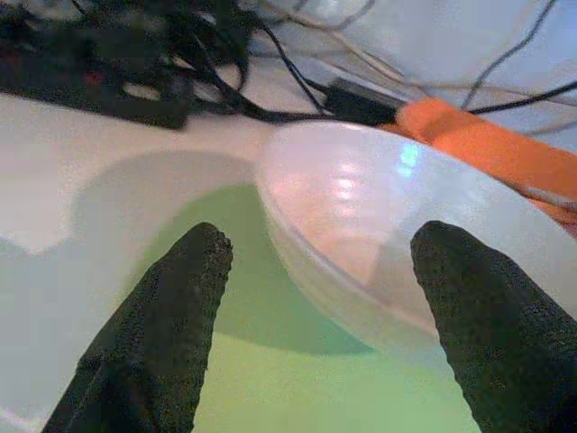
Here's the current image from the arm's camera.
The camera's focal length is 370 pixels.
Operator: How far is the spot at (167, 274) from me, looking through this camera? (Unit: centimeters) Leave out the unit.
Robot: 7.7
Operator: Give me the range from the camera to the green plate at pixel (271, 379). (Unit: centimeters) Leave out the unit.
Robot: 14.2
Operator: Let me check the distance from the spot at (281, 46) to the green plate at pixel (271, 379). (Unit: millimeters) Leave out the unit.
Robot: 454
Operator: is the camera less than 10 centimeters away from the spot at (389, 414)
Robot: no
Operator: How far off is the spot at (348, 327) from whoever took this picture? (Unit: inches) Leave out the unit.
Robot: 5.2
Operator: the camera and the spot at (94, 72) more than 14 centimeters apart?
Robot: yes
